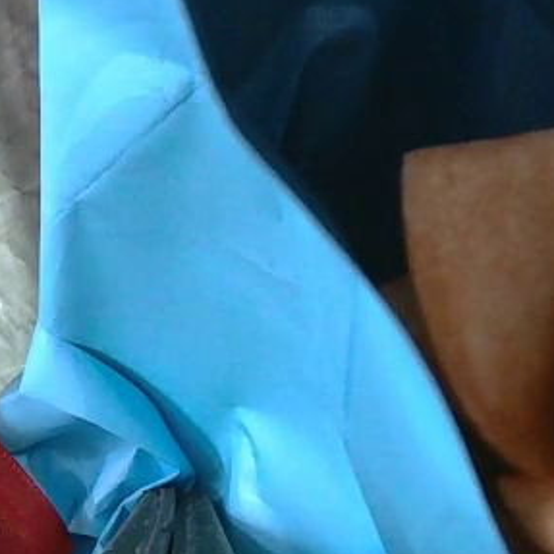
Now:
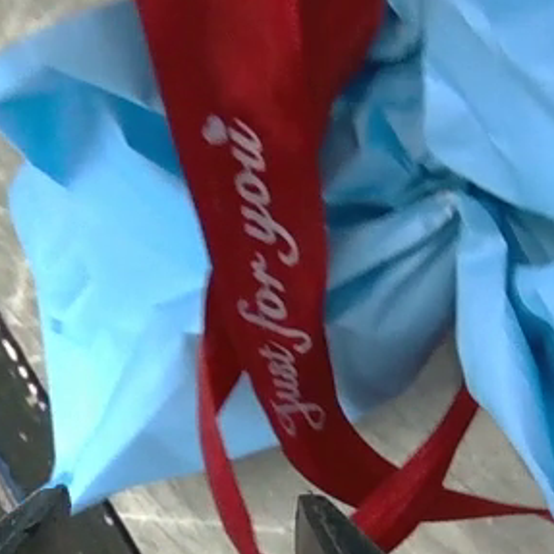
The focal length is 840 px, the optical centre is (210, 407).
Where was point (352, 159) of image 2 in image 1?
out of view
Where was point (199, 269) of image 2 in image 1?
out of view
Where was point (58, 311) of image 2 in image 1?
out of view
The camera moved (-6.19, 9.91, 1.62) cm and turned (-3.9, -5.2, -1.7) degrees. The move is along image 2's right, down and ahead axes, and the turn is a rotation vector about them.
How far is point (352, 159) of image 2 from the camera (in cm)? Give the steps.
Same point in image 1: out of view, so can't triangulate
Depth ≈ 14.7 cm
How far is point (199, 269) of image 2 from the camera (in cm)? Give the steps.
Same point in image 1: out of view, so can't triangulate
Depth ≈ 22.6 cm
